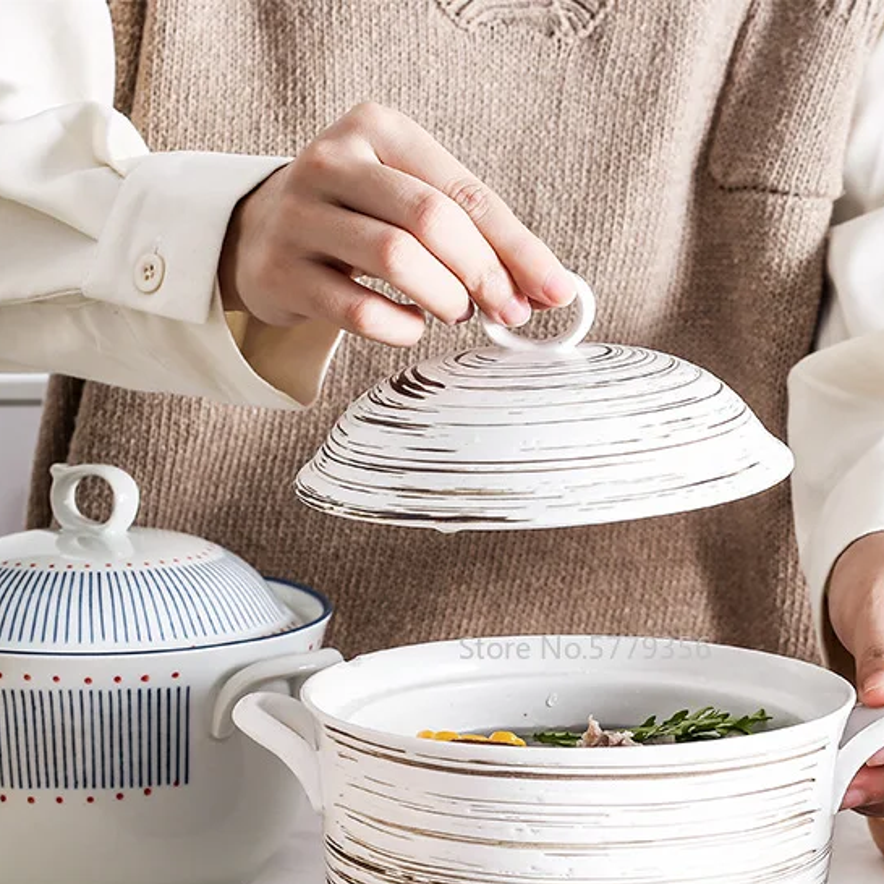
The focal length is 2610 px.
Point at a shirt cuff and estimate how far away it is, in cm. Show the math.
Position in the image: (187, 289)
Edges: (131, 162), (287, 408)
Apparent size = sqrt((287 - 131)^2 + (408 - 162)^2) = 291 px
Real size: about 12.1 cm
Distance from the camera = focal length * real size / apparent size = 2610 * 12.1 / 291 = 108.5 cm
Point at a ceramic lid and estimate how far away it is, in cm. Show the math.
Position in the image: (544, 439)
Edges: (316, 454), (777, 439)
Apparent size = sqrt((777 - 316)^2 + (454 - 439)^2) = 461 px
Real size: about 16.1 cm
Distance from the camera = focal length * real size / apparent size = 2610 * 16.1 / 461 = 91.2 cm
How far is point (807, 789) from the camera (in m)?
0.93
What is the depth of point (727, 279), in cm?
135.5
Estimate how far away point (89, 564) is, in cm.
104.8
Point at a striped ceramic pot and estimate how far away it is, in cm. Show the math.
Position in the image: (575, 831)
Edges: (327, 821), (828, 841)
Apparent size = sqrt((828 - 327)^2 + (841 - 821)^2) = 501 px
Real size: about 17.4 cm
Distance from the camera = focal length * real size / apparent size = 2610 * 17.4 / 501 = 90.6 cm
